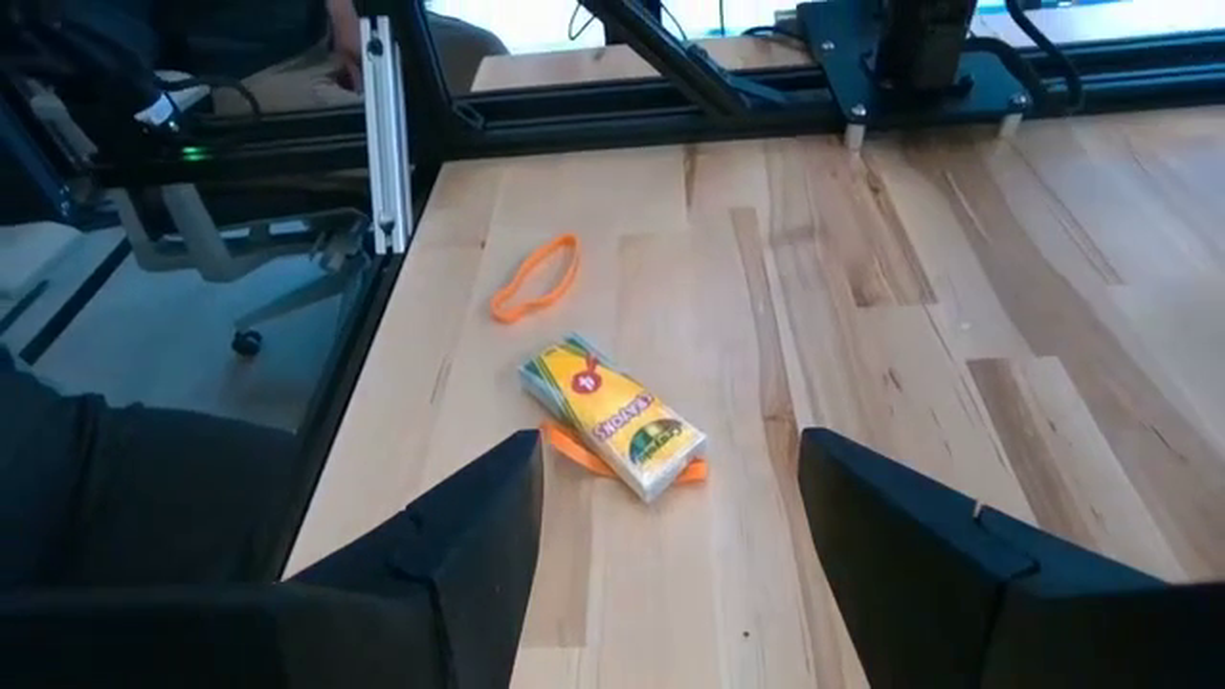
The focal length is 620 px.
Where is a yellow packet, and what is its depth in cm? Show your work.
Pixel: (640, 437)
Edge pixels: (582, 439), (637, 381)
Apparent span = sqrt((637 - 582)^2 + (439 - 381)^2) = 80 px
Actual span ≈ 3.8 cm
Depth = focal length * actual span / apparent span = 620 * 3.8 / 80 = 29.4 cm
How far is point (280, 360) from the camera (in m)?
1.49
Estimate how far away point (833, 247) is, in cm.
37.3
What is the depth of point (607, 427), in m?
0.28
